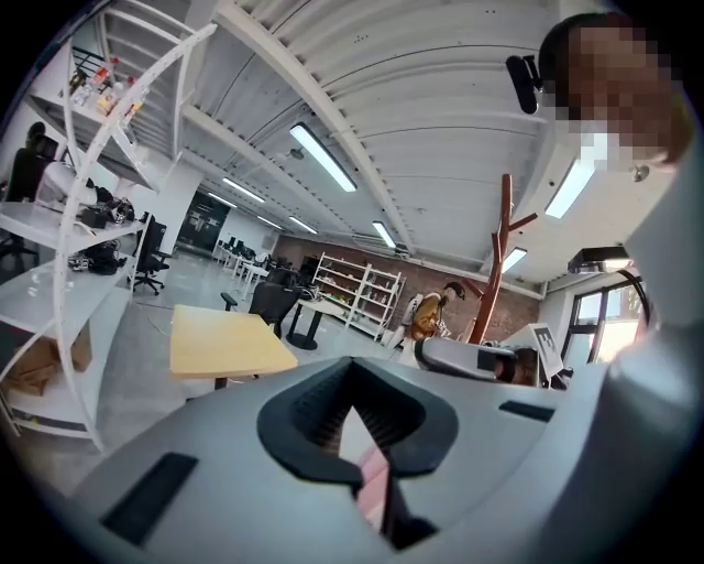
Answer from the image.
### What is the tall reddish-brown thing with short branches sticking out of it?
It looks like a wooden coat rack shaped like a tree.

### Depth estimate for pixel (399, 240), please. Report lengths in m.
It's roughly 4.48 m from the lens.

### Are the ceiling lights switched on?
Yes, they're glowing.

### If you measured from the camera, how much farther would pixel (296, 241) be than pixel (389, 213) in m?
My estimate is 3.17 m.

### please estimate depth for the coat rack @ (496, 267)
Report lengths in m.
Looks like 0.38 m.

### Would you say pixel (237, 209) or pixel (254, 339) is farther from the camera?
Pixel (237, 209) lies farther out.

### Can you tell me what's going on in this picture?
A fisheye view over a gray gripper shows a large, bright workspace with desks, office chairs and white shelves, with one person in the background and another close by at the upper right whose face is pixelated.

